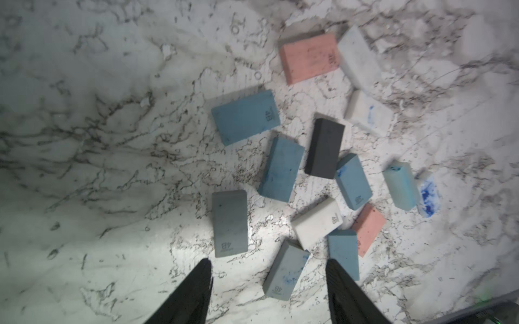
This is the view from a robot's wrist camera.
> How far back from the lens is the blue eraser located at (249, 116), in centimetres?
12.3
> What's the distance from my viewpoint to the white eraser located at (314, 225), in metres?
0.152
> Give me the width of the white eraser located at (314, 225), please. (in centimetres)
2.6
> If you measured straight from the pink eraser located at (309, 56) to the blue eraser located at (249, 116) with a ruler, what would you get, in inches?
2.4
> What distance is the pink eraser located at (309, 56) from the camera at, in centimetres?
13.1
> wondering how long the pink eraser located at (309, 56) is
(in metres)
0.045
